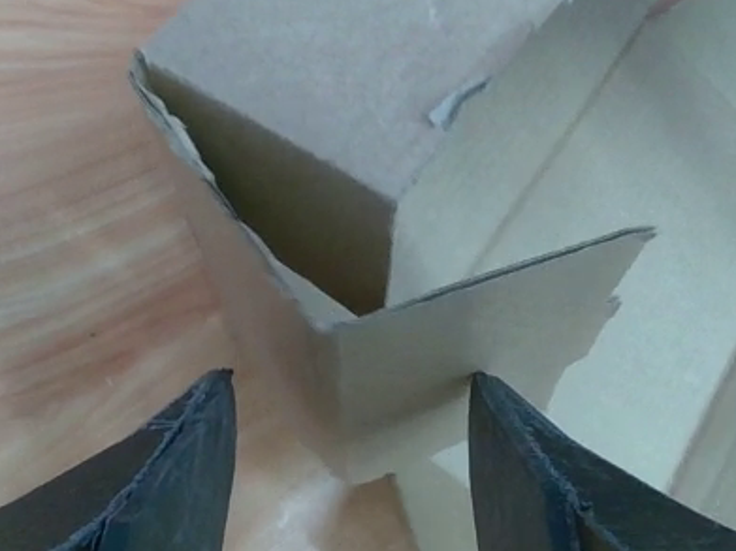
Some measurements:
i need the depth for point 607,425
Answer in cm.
Estimated at 24.6 cm.

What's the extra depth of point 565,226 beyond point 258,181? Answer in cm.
12.7 cm, approximately.

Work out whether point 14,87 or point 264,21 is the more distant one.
Point 14,87 is deeper.

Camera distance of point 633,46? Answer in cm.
The camera is 28.8 cm from point 633,46.

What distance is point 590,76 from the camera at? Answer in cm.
It's roughly 27.7 cm from the lens.

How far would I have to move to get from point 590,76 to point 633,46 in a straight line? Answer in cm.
Around 2.5 cm.

